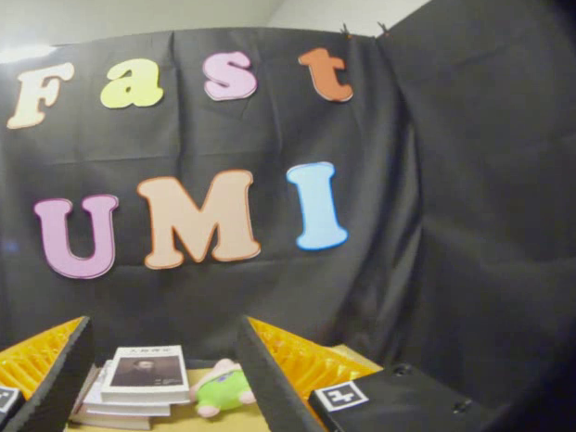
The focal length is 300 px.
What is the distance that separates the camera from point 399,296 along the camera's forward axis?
40.32 inches

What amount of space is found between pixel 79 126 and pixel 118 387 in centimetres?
98.8

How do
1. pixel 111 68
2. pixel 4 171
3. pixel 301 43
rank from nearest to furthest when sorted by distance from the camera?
pixel 4 171
pixel 111 68
pixel 301 43

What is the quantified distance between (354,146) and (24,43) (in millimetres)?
1981

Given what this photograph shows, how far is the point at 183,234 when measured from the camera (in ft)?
2.98

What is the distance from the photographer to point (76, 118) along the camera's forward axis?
2.830ft

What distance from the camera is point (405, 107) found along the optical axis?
1159 mm

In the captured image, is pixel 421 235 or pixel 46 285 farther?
pixel 421 235

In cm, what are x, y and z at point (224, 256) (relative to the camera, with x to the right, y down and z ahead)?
(-19.3, 14.6, 93.4)

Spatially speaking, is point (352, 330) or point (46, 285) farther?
point (352, 330)

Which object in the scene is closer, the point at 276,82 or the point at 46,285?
the point at 46,285

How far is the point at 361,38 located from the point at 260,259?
1238 mm

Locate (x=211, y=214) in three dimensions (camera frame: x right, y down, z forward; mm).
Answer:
(-239, -5, 942)

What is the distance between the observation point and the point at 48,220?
786 mm

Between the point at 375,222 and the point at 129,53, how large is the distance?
3.999ft

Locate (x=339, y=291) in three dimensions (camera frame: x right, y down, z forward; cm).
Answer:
(18.3, 27.9, 98.2)

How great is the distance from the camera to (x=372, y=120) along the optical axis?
112.8 centimetres

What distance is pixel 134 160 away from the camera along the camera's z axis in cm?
89.9

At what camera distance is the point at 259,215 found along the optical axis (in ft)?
3.24

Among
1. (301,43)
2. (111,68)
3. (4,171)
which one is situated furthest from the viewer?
(301,43)

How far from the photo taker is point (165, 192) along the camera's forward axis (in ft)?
2.99

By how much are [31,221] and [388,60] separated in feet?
5.48

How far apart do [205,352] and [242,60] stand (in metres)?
1.24
